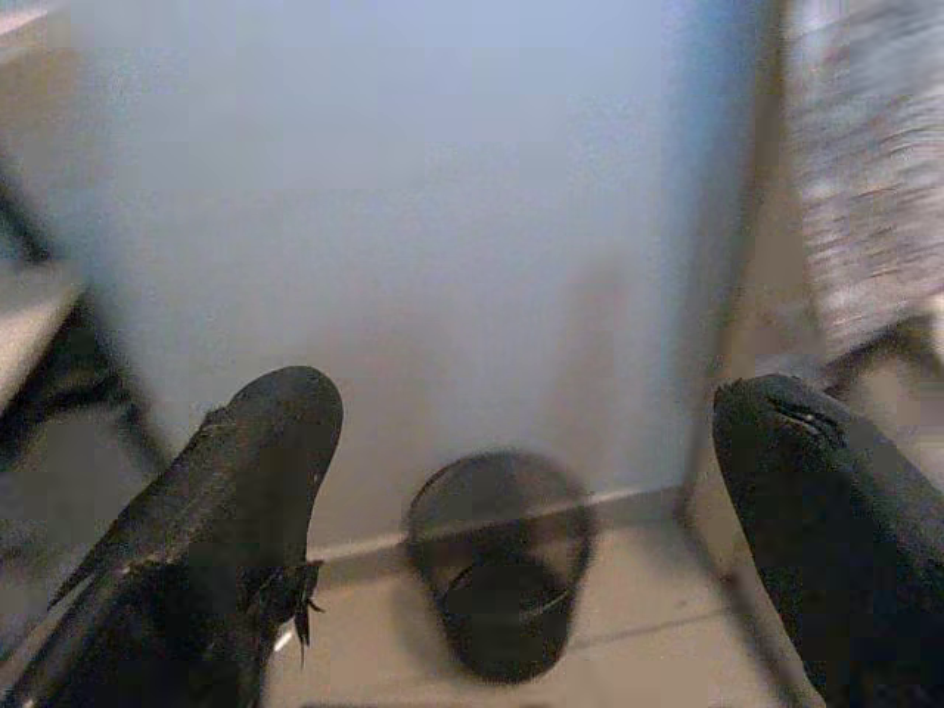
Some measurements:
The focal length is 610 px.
How much is the width of the black wastebasket @ column 502, row 553?
Answer: 244 millimetres
What depth would a depth sensor at the camera report for the black wastebasket @ column 502, row 553?
Answer: 949 millimetres
